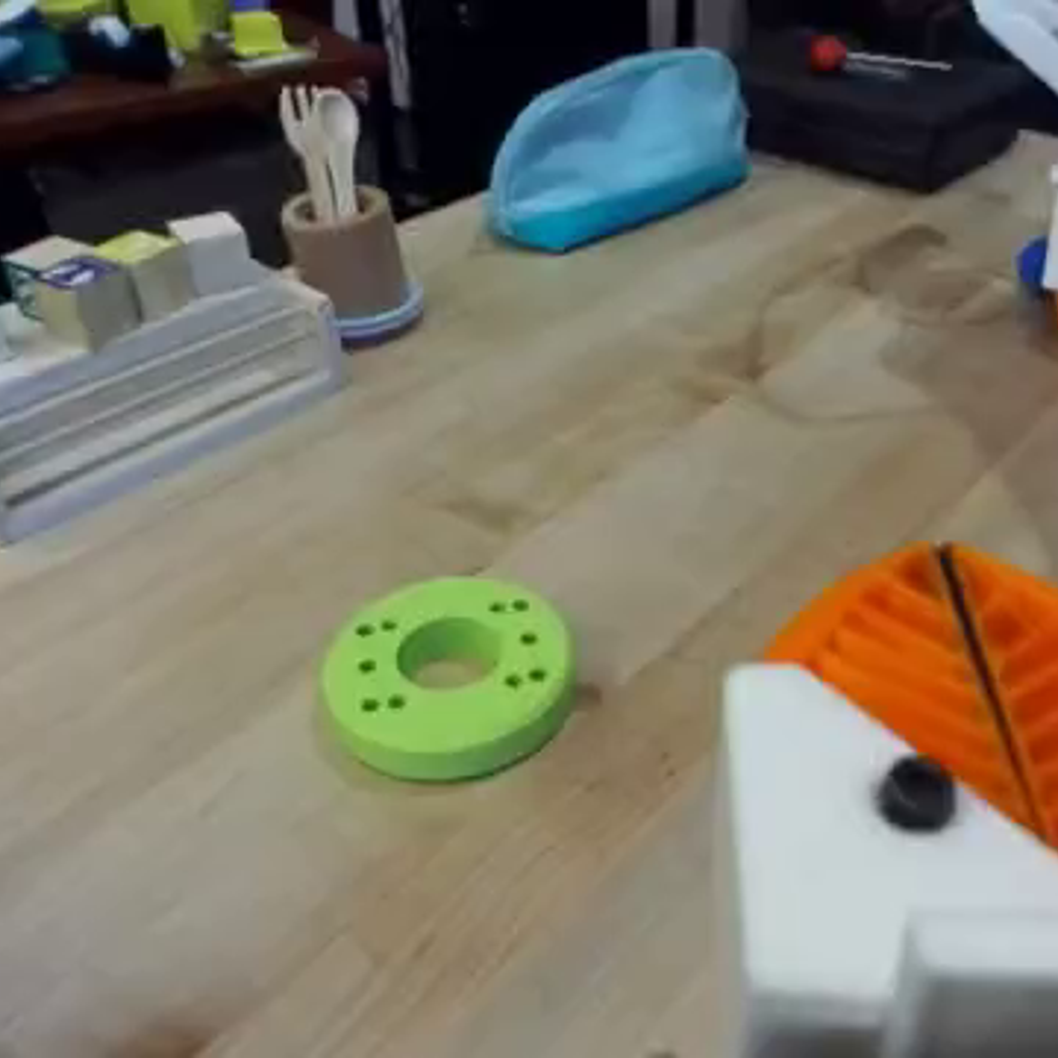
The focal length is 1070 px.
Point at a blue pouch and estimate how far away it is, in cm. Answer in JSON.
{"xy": [627, 145], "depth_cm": 72.5}
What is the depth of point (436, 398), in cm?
56.0
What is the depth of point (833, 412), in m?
0.56
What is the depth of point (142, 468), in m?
0.49
